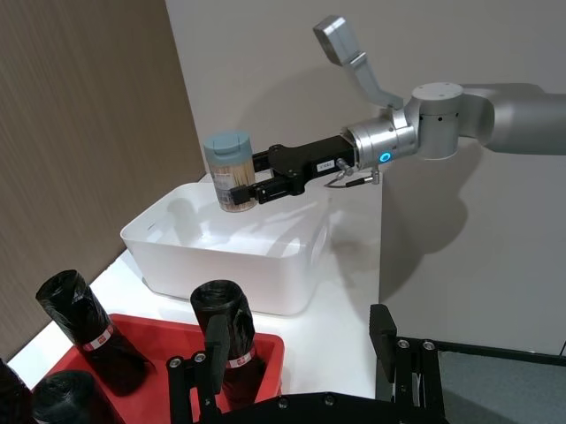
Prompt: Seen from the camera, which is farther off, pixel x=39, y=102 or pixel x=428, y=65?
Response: pixel x=428, y=65

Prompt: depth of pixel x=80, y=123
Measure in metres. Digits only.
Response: 0.585

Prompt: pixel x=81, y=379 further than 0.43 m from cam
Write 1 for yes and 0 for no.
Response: 0

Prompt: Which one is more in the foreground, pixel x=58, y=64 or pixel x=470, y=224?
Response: pixel x=58, y=64

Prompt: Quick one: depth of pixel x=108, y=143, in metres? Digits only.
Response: 0.647

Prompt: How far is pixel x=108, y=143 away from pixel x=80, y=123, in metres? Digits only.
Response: 0.068

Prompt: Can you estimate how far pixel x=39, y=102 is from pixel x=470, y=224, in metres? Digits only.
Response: 0.990

